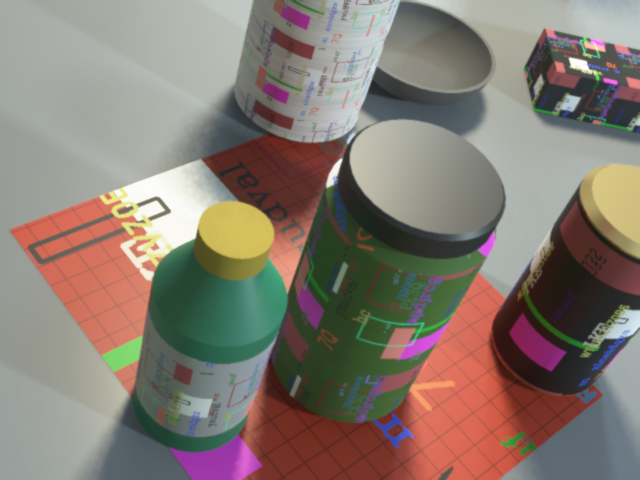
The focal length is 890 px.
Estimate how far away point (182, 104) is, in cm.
58.3
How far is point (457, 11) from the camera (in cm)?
74.3
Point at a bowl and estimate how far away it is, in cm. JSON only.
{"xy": [433, 56], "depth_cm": 68.1}
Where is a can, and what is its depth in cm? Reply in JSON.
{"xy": [577, 289], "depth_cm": 43.8}
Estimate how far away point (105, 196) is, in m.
0.51
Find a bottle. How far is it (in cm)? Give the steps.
Pixel: (209, 330)
Edges: (148, 306), (272, 347)
Apparent size = sqrt((272 - 148)**2 + (347 - 306)**2) = 131 px
Actual size ~ 5.5 cm
Depth = focal length * actual size / apparent size = 890 * 5.5 / 131 = 37.4 cm
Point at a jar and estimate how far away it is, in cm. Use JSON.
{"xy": [385, 267], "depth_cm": 36.1}
